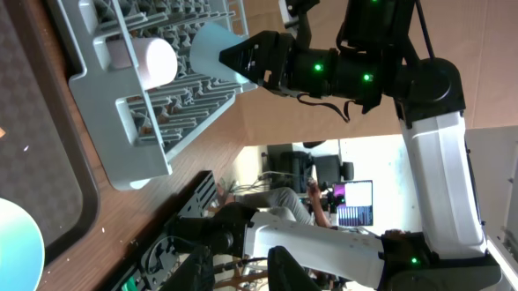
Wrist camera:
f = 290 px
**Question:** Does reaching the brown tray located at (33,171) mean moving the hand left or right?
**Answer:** left

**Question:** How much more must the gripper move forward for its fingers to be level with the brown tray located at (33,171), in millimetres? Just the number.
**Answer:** 195

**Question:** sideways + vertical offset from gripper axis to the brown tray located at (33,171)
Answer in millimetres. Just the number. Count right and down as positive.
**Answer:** [-218, 73]

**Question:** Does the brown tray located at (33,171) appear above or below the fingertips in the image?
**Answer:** above

